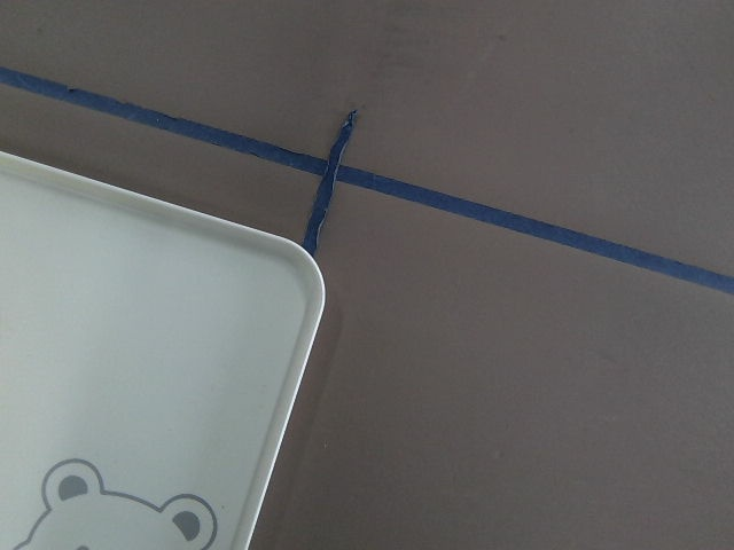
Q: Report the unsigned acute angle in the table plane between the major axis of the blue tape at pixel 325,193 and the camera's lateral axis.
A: 74 deg.
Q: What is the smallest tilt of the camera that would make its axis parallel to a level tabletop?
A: 86 deg.
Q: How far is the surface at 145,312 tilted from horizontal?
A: 0 deg.
